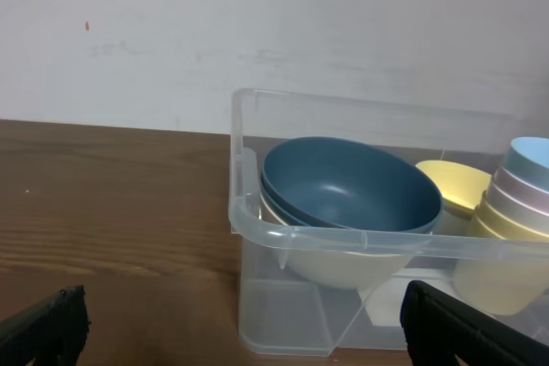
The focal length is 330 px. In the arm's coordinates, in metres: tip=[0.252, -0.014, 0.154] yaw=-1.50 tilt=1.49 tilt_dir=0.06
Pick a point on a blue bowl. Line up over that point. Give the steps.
Blue bowl: at (341, 184)
Going straight down, the gripper lands: below the image
Error right in the image ≈ 0.132 m
Error up in the image ≈ 0.260 m
Image right, in the arm's axes = (cos(yaw), sin(yaw)) = (cos(-1.50), sin(-1.50)) = (0.071, -0.997)
Image up, in the arm's axes = (-sin(yaw), cos(yaw)) = (0.997, 0.071)
Move = error right * image right + error up * image up = 0.132 * (0.071, -0.997) + 0.260 * (0.997, 0.071) = (0.269, -0.113) m
Goal = tip + move = (0.252, -0.014) + (0.269, -0.113) = (0.521, -0.127) m
Length of the move = sqrt(0.269^2 + (-0.113)^2) = 0.292 m
Lined up before the move (within 0.02 m)? 0.292 >= 0.02, so no
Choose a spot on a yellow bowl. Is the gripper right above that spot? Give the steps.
Yellow bowl: at (463, 181)
Going straight down, the gripper lands: below the image
Error right in the image ≈ 0.297 m
Error up in the image ≈ 0.292 m
Image right, in the arm's axes = (cos(yaw), sin(yaw)) = (cos(-1.50), sin(-1.50)) = (0.071, -0.997)
Image up, in the arm's axes = (-sin(yaw), cos(yaw)) = (0.997, 0.071)
Move = error right * image right + error up * image up = 0.297 * (0.071, -0.997) + 0.292 * (0.997, 0.071) = (0.312, -0.275) m
Goal = tip + move = (0.252, -0.014) + (0.312, -0.275) = (0.564, -0.289) m
Length of the move = sqrt(0.312^2 + (-0.275)^2) = 0.416 m
Lined up (within 0.02 m)? 0.416 >= 0.02, so no
